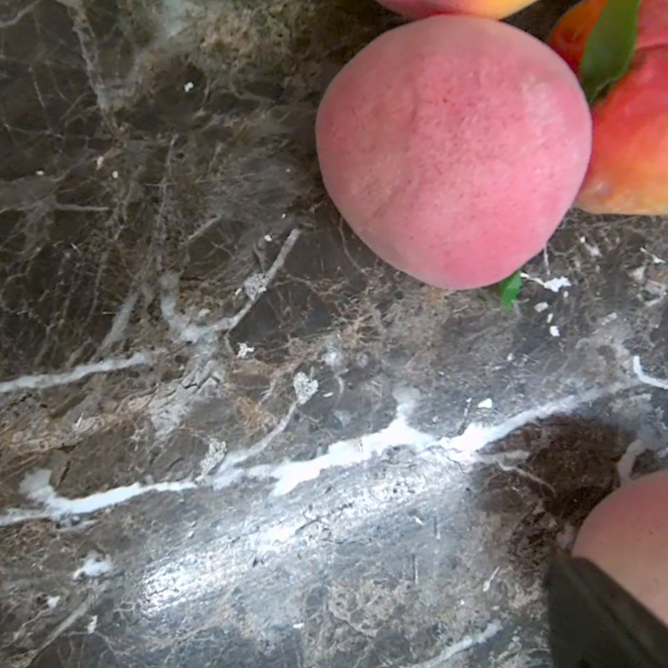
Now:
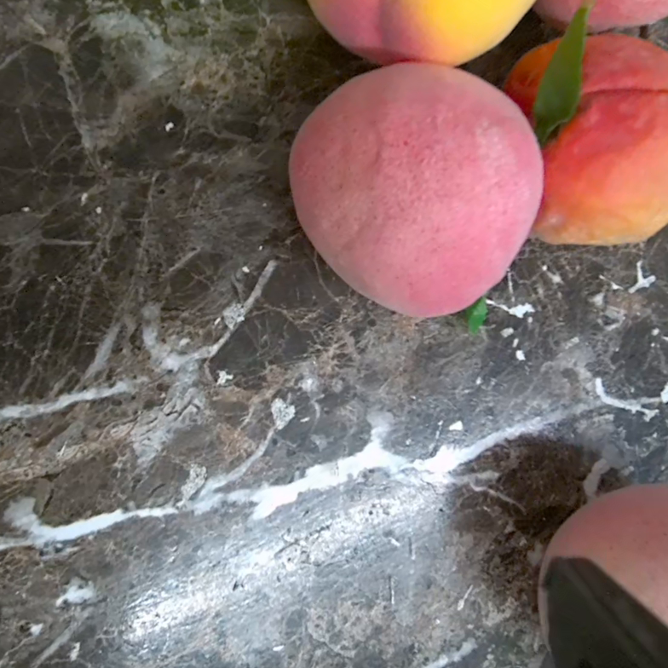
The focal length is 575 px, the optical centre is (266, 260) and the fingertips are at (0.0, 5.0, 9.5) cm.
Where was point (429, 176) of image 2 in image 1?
[470, 136]
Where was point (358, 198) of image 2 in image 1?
[391, 161]
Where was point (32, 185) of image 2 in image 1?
[46, 147]
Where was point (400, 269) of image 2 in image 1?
[435, 237]
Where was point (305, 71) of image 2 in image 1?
[332, 28]
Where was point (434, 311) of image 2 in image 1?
[469, 282]
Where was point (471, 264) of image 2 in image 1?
[513, 232]
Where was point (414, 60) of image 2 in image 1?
[453, 13]
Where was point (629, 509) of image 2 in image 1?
out of view
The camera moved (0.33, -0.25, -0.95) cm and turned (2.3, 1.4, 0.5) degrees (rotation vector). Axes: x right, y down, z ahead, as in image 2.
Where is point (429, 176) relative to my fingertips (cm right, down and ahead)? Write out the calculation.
Same point in image 1: (470, 136)
Lens distortion: small
Without the rotation = (470, 136) rotated by (-2.3, -1.4, -0.5) degrees = (452, 159)
Parallax in x = 452 - 429 = 23 px
Pixels from centre = 452 - 266 = 186 px
Depth = (focal length · move right - pixels from centre · move ahead) / parallax = (575 · 0.33 - 186 · (-0.95)) / 23 = (189.75 - (-176.7)) / 23 = 366.45 / 23 = 15.9 cm
Right of the camera = (x - centre x) · depth / focal length = (429 - 266) · 15.9 / 575 = 4.5 cm
Down from the camera = (y - centre y) · depth / focal length = (176 - 260) · 15.9 / 575 = -2.3 cm
Offset = (right, down, depth) - fingertips = (4.5, -2.3, 15.9) - (0.0, 5.0, 9.5) = (4.5, -7.3, 6.4) cm
Would closing now pinch that exact spot? no
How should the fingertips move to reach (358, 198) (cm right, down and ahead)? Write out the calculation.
Same point in image 1: (391, 161)
Lens distortion: small
Without the rotation = (391, 161) rotated by (-2.3, -1.4, -0.5) degrees = (375, 184)
Parallax in x = 375 - 358 = 17 px
Pixels from centre = 375 - 266 = 109 px
Depth = (focal length · move right - pixels from centre · move ahead) / parallax = (575 · 0.33 - 109 · (-0.95)) / 17 = (189.75 - (-103.55)) / 17 = 293.3 / 17 = 17.3 cm
Right of the camera ≈ 2.8 cm
Down from the camera ≈ -1.7 cm
Offset = (right, down, depth) - fingertips = (2.8, -1.7, 17.3) - (0.0, 5.0, 9.5) = (2.8, -6.7, 7.8) cm
Would closing now pinch that exact spot? no
